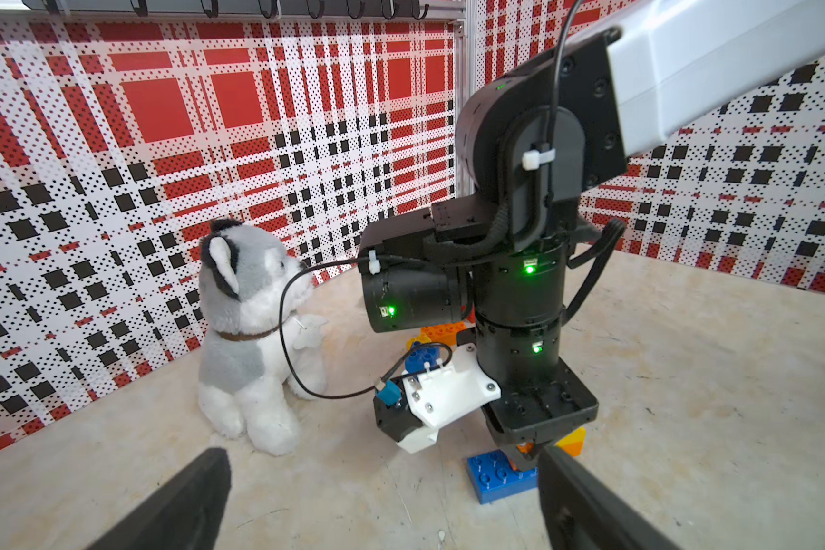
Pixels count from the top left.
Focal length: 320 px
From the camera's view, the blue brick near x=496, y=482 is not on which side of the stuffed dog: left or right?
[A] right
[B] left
B
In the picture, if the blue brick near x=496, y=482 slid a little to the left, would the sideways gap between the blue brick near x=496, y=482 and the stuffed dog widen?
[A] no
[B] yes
A
